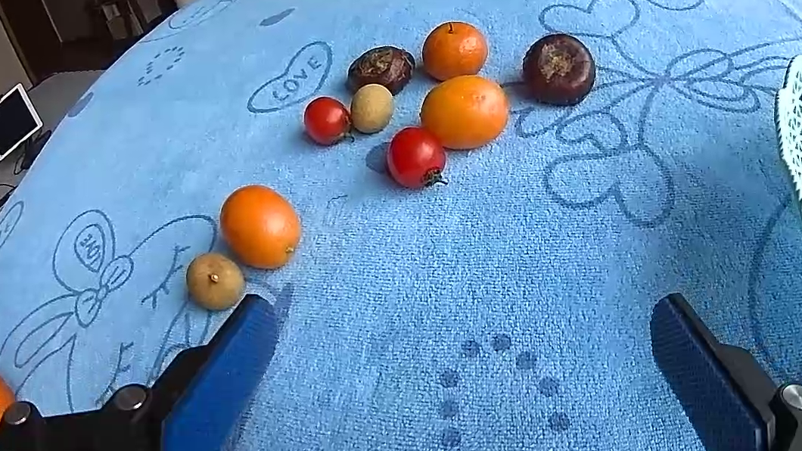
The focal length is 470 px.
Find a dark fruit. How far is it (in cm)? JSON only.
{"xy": [557, 67], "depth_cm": 24.9}
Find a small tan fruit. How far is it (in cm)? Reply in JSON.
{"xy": [212, 275], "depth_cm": 18.0}
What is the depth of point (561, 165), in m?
0.222
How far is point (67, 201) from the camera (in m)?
0.263
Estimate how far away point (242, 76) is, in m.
0.339
